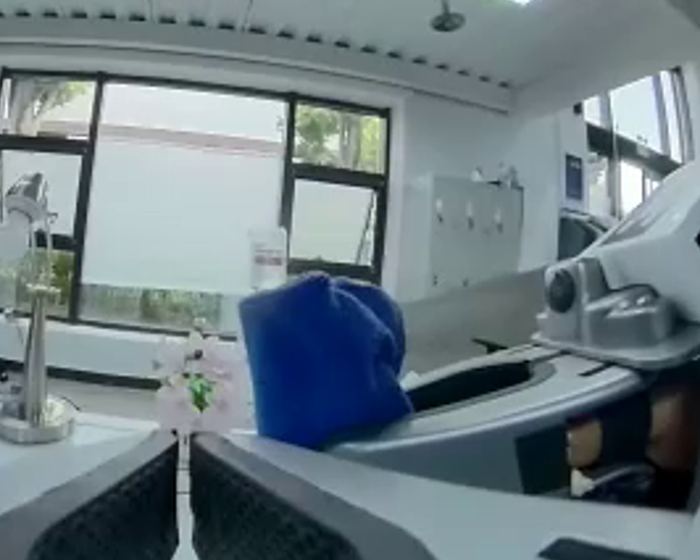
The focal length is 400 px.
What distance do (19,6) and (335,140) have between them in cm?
294.0

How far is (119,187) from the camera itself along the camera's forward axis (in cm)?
277.2

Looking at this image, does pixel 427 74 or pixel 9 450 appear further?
pixel 427 74

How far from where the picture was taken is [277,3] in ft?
8.05

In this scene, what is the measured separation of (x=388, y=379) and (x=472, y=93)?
425.1cm

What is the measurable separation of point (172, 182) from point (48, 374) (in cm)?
189.9

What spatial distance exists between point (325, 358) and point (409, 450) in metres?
0.04

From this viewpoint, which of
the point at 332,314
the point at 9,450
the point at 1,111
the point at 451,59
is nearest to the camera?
the point at 332,314

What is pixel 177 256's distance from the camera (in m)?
3.02

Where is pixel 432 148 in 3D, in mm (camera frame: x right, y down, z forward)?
(804, -1184, 3754)

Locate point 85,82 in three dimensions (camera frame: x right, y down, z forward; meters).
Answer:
(-2.106, -1.700, 2.566)

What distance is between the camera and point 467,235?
3.39m

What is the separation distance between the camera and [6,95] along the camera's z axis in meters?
2.26

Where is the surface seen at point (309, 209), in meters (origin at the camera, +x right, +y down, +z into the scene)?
(-0.338, -0.622, 3.511)

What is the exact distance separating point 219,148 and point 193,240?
82.8 centimetres

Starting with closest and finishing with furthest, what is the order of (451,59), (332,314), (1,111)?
1. (332,314)
2. (1,111)
3. (451,59)

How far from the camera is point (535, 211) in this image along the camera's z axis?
146.36 inches

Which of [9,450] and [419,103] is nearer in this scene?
[9,450]

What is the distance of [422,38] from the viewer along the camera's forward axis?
119.99 inches

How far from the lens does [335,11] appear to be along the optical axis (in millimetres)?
2615

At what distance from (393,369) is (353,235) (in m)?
3.61

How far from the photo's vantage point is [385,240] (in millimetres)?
3805

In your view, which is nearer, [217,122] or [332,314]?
[332,314]
